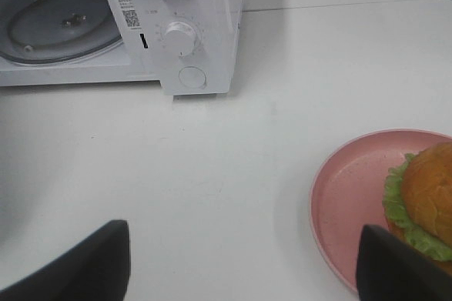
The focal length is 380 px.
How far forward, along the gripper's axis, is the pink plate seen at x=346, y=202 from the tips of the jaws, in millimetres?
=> 246 millimetres
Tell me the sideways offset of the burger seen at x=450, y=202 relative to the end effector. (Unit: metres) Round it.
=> 0.16 metres right
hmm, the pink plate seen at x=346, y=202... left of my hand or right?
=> Right
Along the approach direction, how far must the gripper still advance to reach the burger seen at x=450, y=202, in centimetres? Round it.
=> 15 centimetres
